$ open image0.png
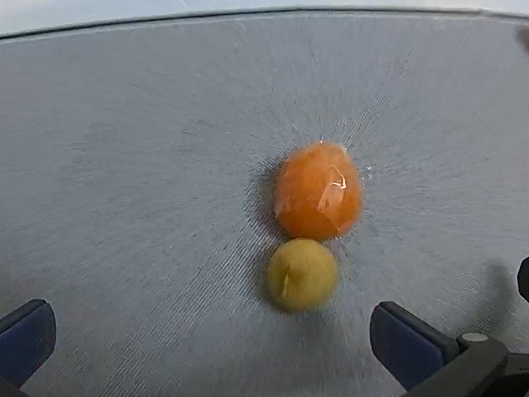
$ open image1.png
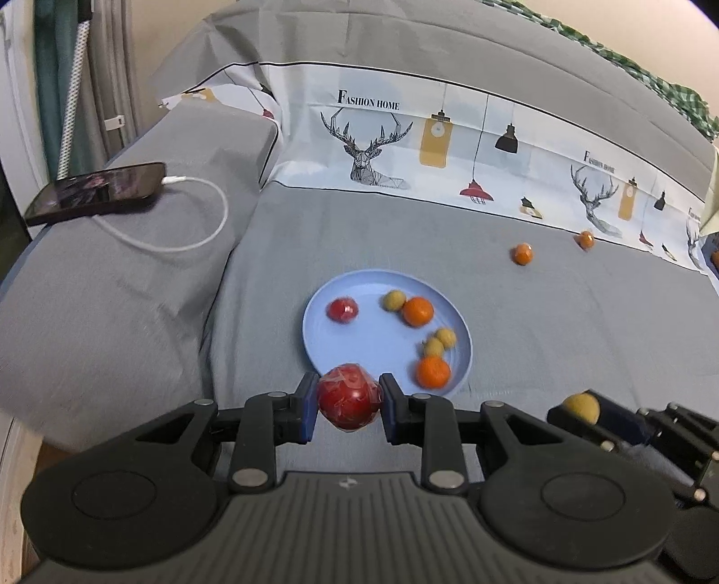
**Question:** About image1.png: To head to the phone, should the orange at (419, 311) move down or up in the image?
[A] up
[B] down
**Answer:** A

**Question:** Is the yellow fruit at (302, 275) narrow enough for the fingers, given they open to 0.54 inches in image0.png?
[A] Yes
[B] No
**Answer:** B

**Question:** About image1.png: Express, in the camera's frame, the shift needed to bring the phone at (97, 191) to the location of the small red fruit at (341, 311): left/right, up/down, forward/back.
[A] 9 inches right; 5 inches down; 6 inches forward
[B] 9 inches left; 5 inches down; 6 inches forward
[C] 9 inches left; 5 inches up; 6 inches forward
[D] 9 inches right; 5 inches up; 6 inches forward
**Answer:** A

